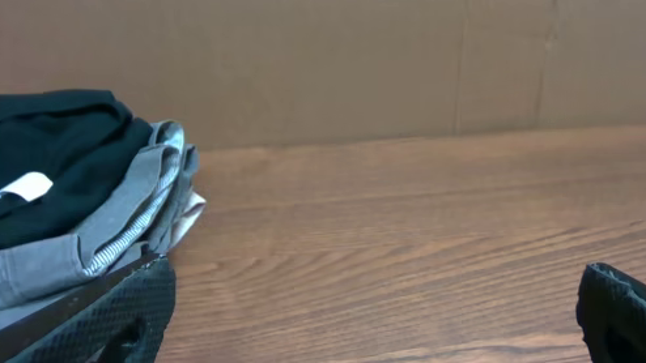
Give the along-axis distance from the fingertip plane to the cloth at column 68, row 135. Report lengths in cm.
around 25.4 centimeters

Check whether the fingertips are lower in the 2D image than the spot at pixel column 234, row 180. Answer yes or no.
yes

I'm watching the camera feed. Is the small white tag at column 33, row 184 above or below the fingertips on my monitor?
above

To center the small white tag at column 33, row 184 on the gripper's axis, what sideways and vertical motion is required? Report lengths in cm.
left 27.4 centimeters / down 11.4 centimeters

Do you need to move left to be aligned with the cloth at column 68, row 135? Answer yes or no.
yes

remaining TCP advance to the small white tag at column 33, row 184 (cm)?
around 20.9 centimeters

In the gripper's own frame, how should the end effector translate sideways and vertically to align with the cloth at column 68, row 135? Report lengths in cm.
left 26.9 centimeters / down 9.3 centimeters

